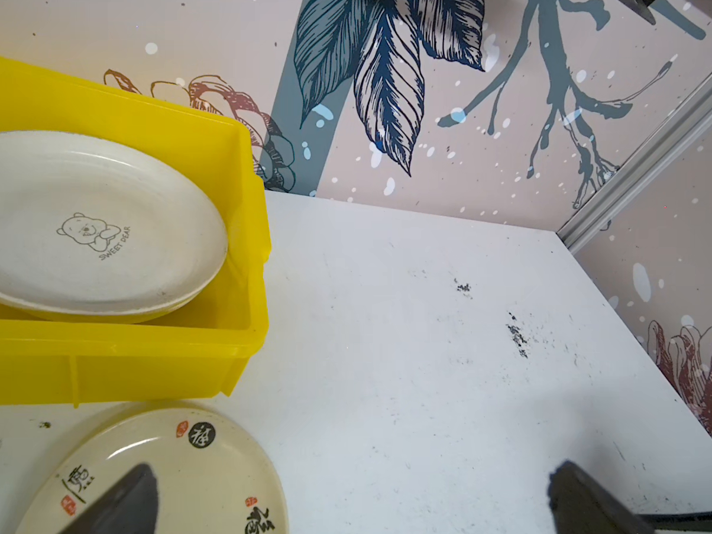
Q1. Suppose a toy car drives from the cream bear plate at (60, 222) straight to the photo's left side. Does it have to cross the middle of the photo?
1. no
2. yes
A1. 1

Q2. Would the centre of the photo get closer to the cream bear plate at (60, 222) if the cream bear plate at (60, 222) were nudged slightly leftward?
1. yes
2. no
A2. 2

